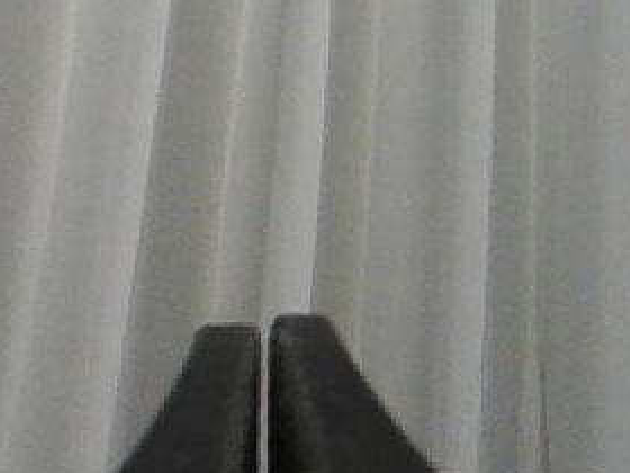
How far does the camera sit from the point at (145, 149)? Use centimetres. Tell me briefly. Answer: Its depth is about 90.1 centimeters.
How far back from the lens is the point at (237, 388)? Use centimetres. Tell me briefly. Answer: Estimated at 10.2 centimeters.
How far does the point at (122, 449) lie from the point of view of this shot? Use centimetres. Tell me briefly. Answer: 75.3 centimeters.
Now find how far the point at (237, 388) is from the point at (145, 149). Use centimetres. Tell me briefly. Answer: Close to 81.4 centimeters.
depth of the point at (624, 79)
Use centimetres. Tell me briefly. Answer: Its depth is about 99.3 centimeters.
